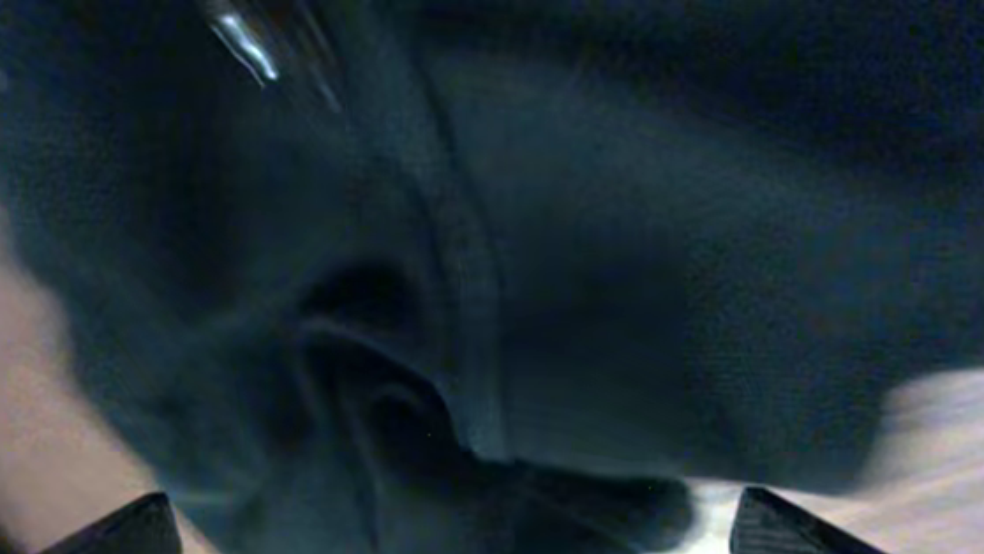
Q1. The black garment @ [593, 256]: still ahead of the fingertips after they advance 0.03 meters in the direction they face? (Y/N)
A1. Y

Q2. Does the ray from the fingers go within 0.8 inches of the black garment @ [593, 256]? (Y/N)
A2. N

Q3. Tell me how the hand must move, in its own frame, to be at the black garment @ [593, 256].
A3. right by 0.028 meters, up by 0.031 meters, forward by 0.042 meters

